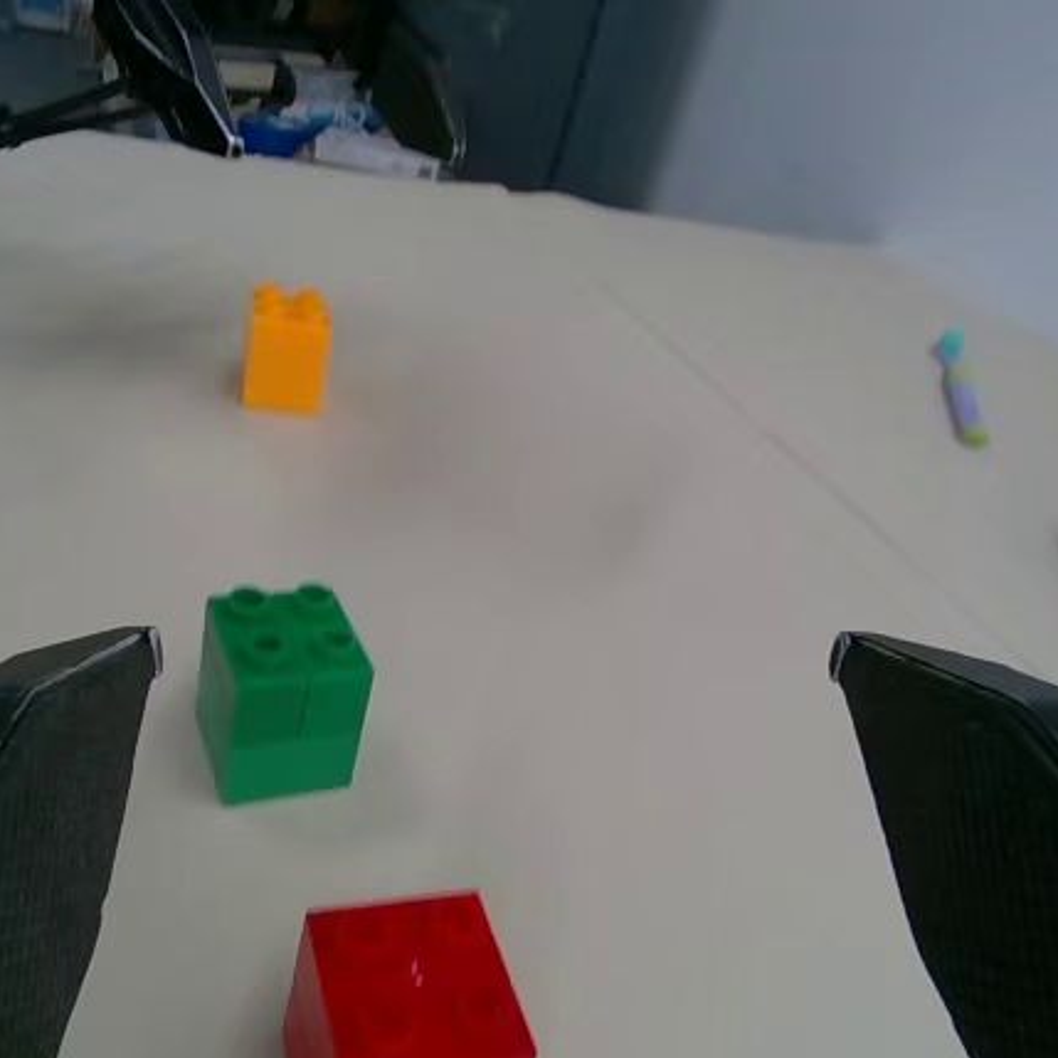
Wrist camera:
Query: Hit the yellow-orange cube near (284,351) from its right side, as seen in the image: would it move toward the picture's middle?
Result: no
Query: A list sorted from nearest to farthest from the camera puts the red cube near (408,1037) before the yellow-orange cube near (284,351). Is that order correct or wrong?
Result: correct
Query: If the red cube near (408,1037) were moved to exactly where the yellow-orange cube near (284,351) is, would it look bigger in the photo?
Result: no
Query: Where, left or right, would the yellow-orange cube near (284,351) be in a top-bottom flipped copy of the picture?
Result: left
